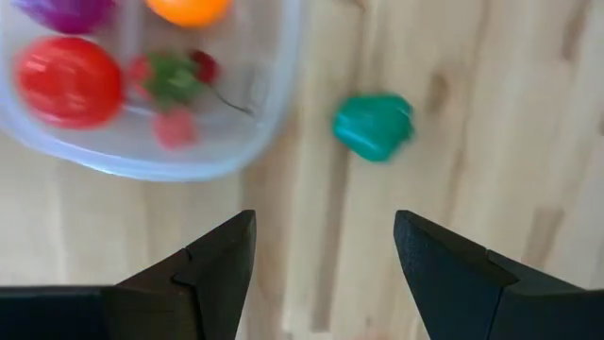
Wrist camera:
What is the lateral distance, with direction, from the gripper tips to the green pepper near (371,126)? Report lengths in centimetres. right 3.5 cm
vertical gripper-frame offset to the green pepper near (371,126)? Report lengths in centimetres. up 1.4 cm
